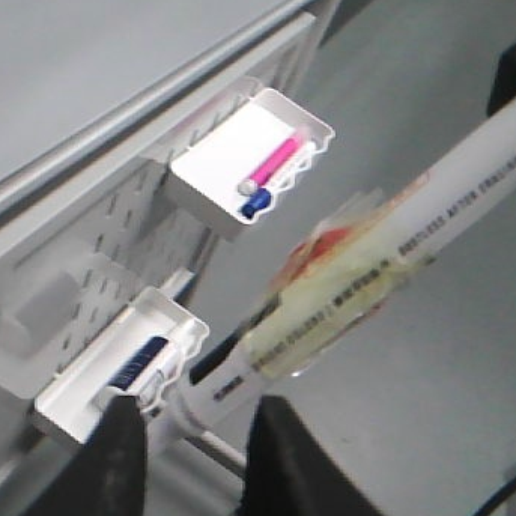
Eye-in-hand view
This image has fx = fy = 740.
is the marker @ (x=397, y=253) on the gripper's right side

Yes.

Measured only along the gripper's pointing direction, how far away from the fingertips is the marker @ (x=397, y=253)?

The marker @ (x=397, y=253): 0.044 metres.

